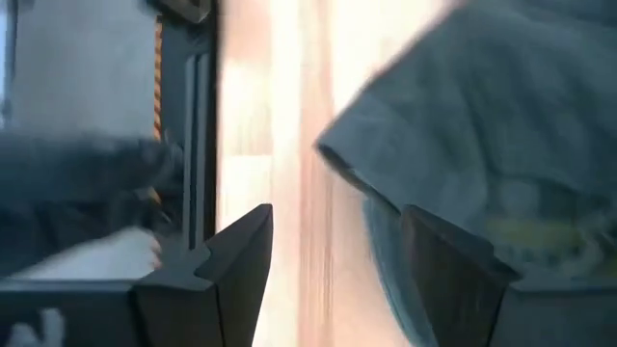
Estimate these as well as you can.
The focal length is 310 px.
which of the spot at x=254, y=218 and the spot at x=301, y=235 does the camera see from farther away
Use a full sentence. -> Between the spot at x=301, y=235 and the spot at x=254, y=218, the one that lies farther from the camera is the spot at x=301, y=235.
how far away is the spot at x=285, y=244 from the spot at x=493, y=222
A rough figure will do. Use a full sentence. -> A string stretched from the spot at x=493, y=222 to the spot at x=285, y=244 would measure 14 cm.
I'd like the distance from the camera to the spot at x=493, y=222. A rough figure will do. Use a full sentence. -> In this image, the depth of the spot at x=493, y=222 is roughly 16 cm.
